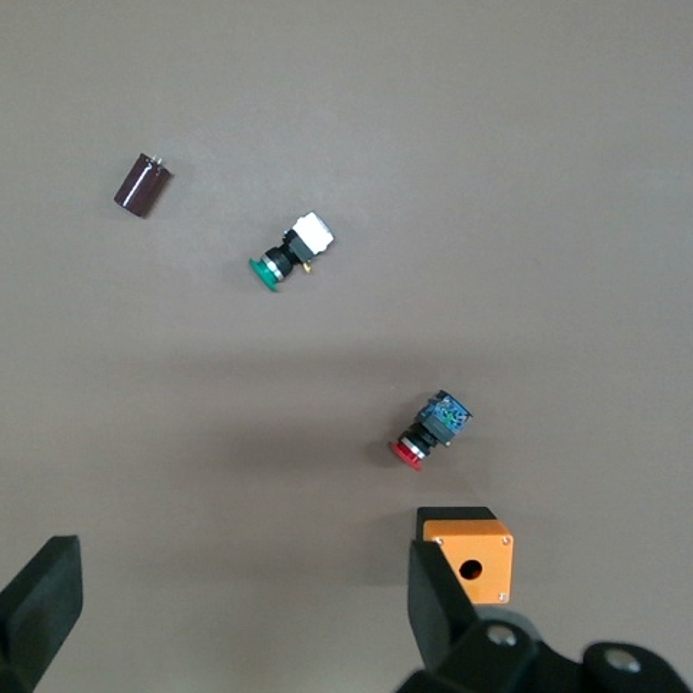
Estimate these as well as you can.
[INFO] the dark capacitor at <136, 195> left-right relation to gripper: left
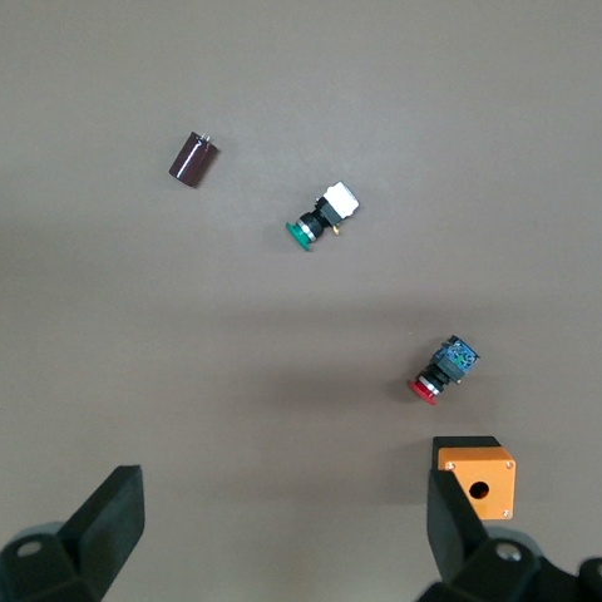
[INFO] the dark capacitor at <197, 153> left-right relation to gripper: left
